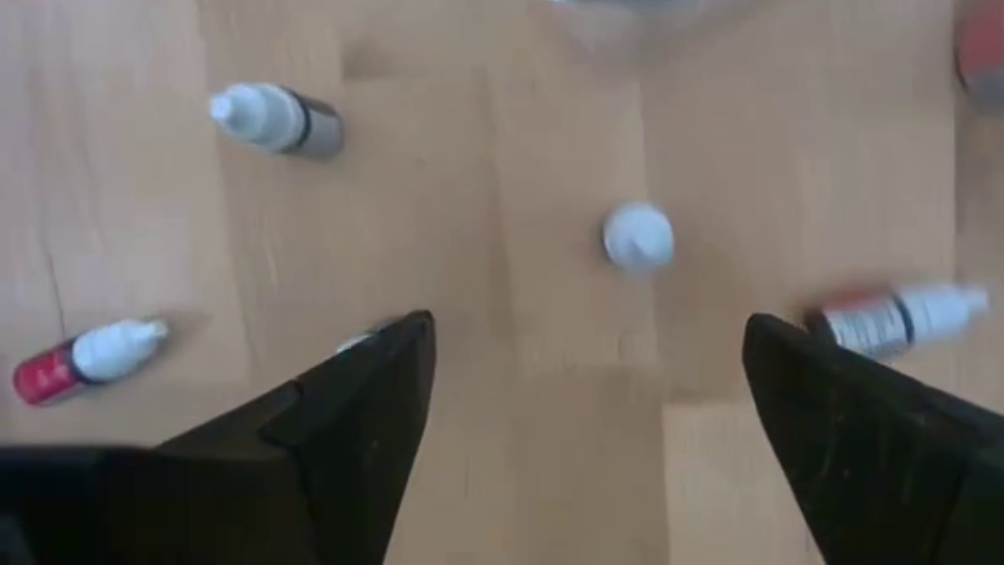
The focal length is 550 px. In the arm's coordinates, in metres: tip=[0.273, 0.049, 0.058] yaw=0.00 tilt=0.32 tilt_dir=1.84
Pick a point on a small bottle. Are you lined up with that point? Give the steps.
Small bottle: pixel (95, 360)
Where the gripper would land: (589, 304)
Gap right in the image: about -0.162 m
Gap up in the image: about -0.019 m
Image right, in the arm's axes = (cos(yaw), sin(yaw)) = (cos(0.00), sin(0.00)) = (1.000, 0.000)
Image up, in the arm's axes = (-sin(yaw), cos(yaw)) = (0.000, 1.000)
Move = gap right * image right + gap up * image up = -0.162 * (1.000, 0.000) + (-0.019) * (0.000, 1.000) = (-0.162, -0.019) m
Target = tip + move = (0.273, 0.049) + (-0.162, -0.019) = (0.111, 0.030) m
Length of the move = sqrt((-0.162)^2 + (-0.019)^2) = 0.163 m
Lined up (within 0.02 m)? 0.163 >= 0.02, so no
